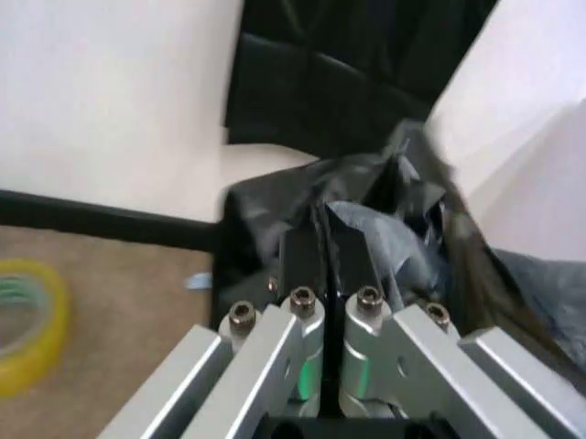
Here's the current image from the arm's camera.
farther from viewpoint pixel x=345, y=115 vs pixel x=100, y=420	Pixel x=345, y=115.
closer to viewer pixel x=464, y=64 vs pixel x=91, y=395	Pixel x=91, y=395.
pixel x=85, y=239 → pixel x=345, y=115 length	17.1 in.
